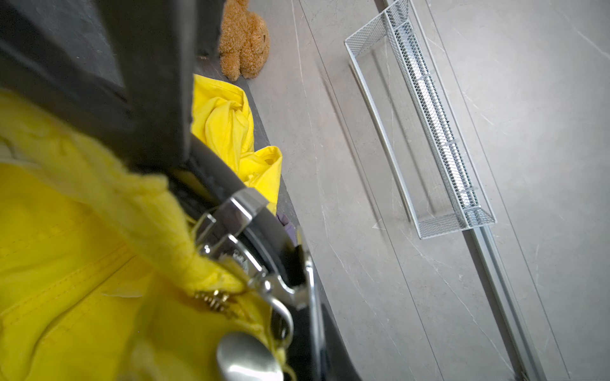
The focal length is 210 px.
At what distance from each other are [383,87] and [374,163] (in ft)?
0.59

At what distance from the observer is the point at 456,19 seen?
474 mm

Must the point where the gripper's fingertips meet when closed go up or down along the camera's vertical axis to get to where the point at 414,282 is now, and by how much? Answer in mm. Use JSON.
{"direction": "down", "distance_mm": 180}

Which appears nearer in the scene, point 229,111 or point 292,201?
point 229,111

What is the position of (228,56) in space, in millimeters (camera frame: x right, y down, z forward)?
(-160, -308, 523)

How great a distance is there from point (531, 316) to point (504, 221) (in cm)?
21.7

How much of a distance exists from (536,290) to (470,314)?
0.469ft

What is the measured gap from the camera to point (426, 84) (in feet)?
1.59

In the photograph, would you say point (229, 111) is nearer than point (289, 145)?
Yes

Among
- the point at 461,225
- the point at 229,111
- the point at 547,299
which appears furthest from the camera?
the point at 547,299

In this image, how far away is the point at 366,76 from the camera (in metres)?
0.55

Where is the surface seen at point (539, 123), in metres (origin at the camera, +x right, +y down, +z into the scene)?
(0.519, -0.133, 0.450)

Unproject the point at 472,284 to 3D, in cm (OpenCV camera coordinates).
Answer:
(44.8, 22.0, 53.4)

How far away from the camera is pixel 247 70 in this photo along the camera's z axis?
1.970ft

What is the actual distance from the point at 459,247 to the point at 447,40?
1.505 ft

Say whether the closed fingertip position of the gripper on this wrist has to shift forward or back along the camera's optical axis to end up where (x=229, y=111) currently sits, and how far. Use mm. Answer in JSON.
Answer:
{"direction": "forward", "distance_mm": 277}

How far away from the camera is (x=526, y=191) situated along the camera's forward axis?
0.47 metres

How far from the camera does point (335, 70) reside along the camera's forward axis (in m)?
0.57

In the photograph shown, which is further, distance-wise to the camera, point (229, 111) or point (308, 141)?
point (308, 141)

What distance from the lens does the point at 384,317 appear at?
0.61 meters

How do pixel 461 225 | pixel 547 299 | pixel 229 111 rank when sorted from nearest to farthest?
1. pixel 229 111
2. pixel 461 225
3. pixel 547 299

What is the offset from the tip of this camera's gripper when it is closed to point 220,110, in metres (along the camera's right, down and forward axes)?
(-0.123, -0.176, 0.262)

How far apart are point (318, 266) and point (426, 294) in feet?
0.97

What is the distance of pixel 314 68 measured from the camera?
590 millimetres

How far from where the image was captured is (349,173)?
59.4 cm

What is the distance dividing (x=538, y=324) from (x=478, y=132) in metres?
0.43

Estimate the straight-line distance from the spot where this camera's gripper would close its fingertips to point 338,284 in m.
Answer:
0.60
